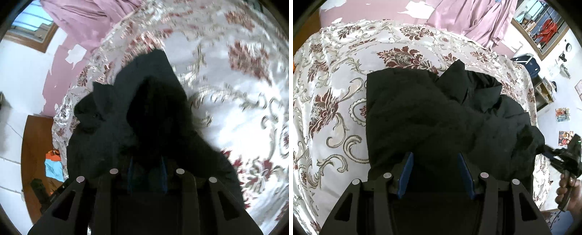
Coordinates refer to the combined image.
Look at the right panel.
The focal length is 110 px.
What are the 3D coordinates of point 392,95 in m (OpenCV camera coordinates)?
(-0.068, -0.047, 0.162)

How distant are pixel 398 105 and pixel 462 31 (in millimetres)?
965

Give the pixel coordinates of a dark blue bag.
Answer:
(529, 64)

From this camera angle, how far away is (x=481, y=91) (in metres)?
0.30

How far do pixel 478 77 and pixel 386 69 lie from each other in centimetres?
27.2

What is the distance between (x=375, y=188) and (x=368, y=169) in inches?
3.91

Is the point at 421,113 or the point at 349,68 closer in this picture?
the point at 421,113

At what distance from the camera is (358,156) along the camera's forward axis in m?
0.14

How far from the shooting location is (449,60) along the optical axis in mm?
481

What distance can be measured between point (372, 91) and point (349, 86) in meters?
0.09

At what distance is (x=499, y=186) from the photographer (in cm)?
6.5

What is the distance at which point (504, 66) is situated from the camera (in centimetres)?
81.2

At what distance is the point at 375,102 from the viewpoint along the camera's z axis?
0.15m

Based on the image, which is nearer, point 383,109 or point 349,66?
point 383,109

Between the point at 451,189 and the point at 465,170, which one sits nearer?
the point at 465,170

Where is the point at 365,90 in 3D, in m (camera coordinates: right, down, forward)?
(-0.141, -0.070, 0.183)

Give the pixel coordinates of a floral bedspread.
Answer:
(337, 90)

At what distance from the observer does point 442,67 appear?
35.1 cm

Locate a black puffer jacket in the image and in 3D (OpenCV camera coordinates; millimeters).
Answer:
(428, 117), at (-11, -12, 164)

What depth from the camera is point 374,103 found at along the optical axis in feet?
0.50
